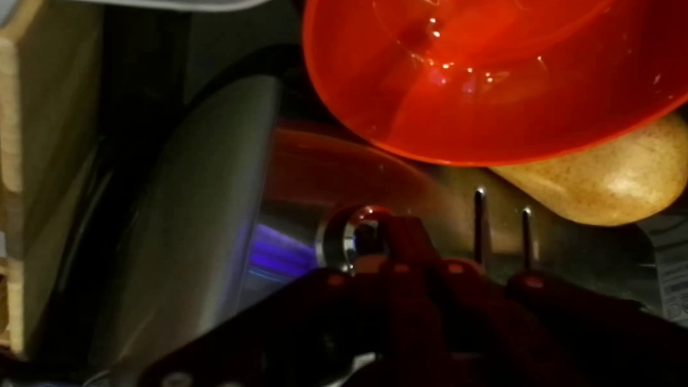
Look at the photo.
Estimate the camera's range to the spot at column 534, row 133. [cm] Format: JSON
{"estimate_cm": 19.9}
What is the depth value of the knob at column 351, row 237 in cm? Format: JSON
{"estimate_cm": 17.7}
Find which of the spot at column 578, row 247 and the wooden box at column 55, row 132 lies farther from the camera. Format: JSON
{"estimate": "spot at column 578, row 247"}
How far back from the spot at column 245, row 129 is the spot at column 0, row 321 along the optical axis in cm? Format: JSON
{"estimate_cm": 5.9}
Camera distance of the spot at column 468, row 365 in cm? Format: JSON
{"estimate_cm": 9.4}
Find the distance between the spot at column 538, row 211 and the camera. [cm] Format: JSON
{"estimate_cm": 24.9}
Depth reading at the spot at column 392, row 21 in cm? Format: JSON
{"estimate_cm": 19.7}
